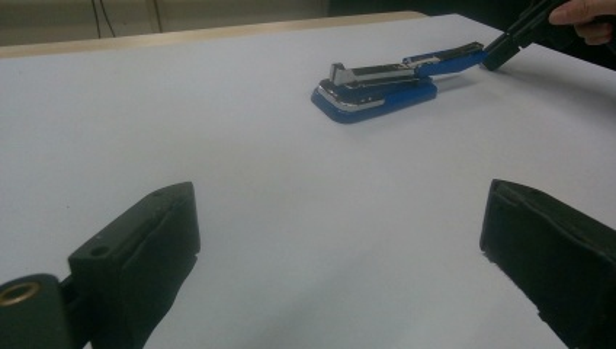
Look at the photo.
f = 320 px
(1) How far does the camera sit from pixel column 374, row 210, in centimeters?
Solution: 20.8 centimeters
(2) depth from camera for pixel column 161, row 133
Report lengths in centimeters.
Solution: 24.4 centimeters
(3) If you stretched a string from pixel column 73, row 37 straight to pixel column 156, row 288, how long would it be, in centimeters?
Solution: 147.5 centimeters
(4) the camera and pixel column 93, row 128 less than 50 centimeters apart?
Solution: yes
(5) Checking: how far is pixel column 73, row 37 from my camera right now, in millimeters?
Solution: 1159 millimeters
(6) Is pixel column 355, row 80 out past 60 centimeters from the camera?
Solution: no
